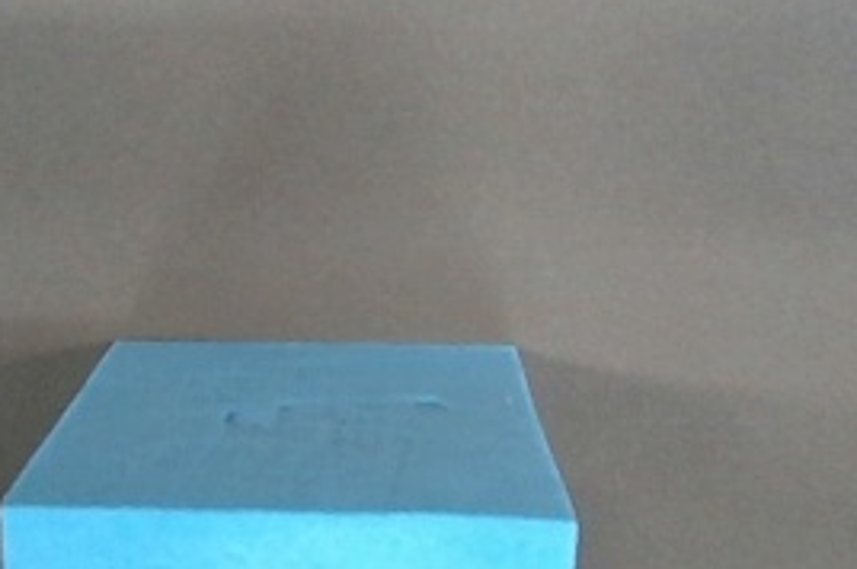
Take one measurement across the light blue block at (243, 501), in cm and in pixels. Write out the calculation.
Physical size ≈ 5.7 cm
Opposite edges: (4, 501), (567, 501)
Size in the image = 567 − 4 = 563 px
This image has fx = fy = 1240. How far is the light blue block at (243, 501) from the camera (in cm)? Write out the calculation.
Depth = focal length × physical size / size in the image = 1240 × 5.7 / 563 = 12.6 cm
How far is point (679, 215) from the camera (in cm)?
17.5
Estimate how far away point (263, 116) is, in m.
0.17
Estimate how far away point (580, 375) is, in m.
0.18
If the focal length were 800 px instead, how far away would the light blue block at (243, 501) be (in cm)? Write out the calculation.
Depth = focal length × physical size / size in the image = 800 × 5.7 / 563 = 8.1 cm
